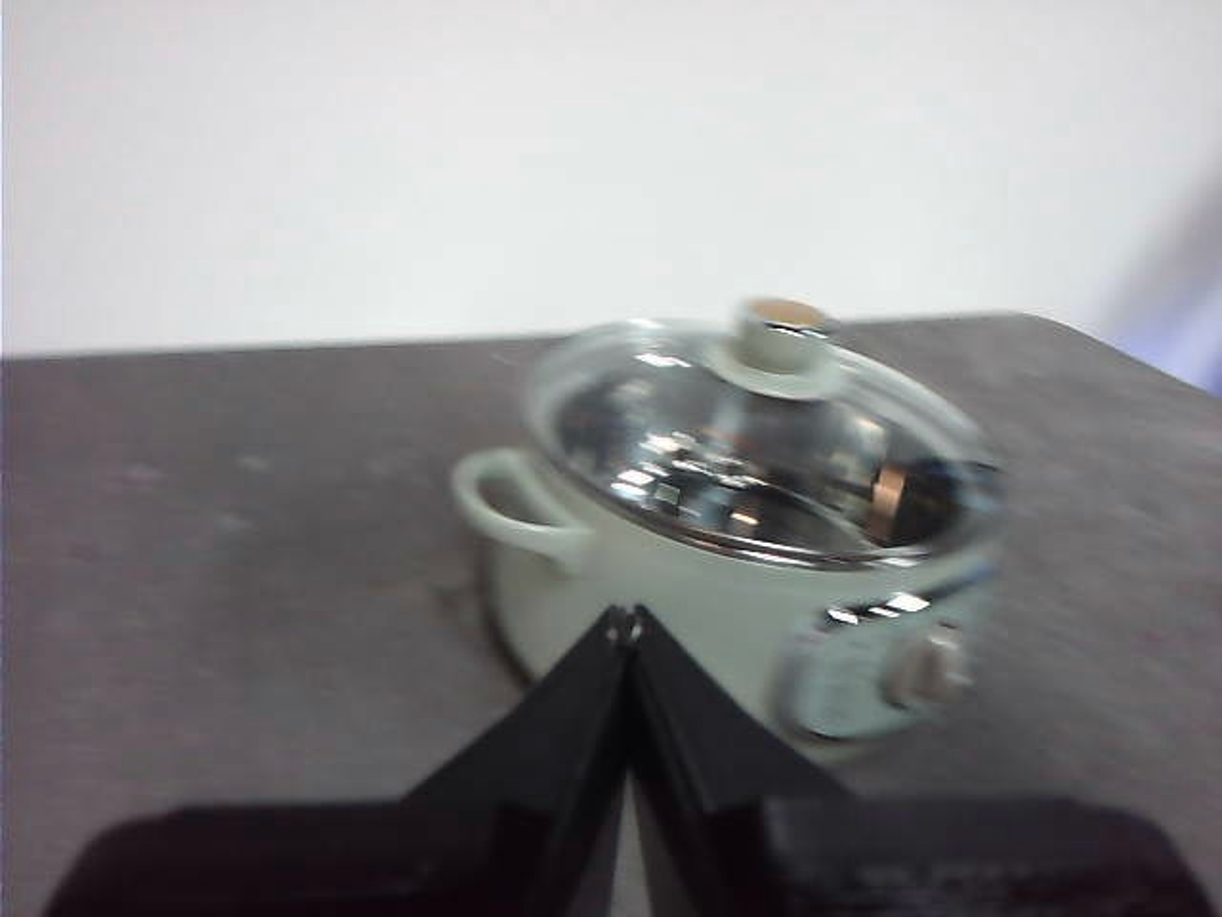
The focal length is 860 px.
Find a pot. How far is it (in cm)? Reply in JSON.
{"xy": [816, 606], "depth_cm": 33.2}
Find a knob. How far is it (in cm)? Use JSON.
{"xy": [927, 673], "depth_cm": 35.7}
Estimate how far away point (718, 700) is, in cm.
9.9
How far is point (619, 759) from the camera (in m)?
0.115
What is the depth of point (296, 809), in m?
0.058
